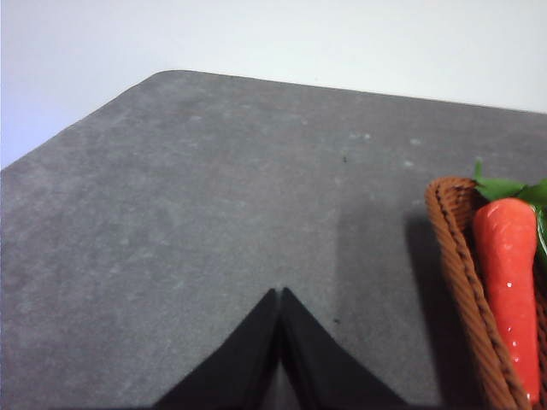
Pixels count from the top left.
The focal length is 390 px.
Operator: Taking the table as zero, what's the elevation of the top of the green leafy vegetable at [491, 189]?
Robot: It reaches 73 mm.
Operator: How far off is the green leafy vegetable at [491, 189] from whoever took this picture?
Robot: 306 mm from the camera.
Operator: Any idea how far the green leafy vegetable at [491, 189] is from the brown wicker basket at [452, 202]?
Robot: Roughly 31 mm in a straight line.
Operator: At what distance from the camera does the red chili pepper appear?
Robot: It's 270 mm away.
